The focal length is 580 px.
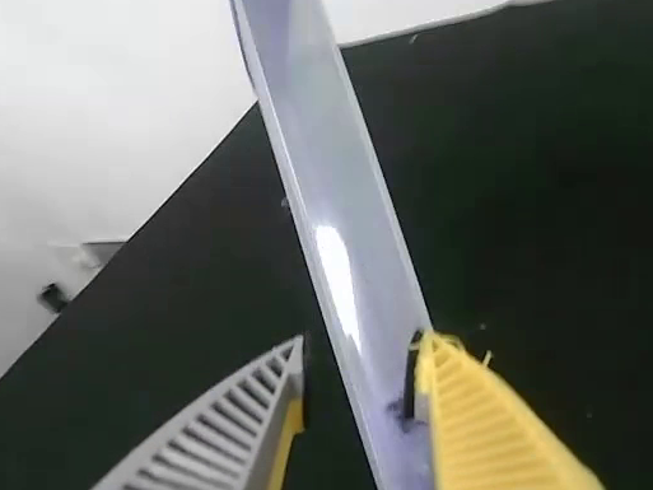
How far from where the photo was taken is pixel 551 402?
0.875 feet

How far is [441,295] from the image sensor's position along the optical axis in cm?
33.9

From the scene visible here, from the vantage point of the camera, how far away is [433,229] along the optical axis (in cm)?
38.3

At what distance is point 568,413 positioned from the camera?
0.261 meters

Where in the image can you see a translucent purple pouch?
[335, 241]
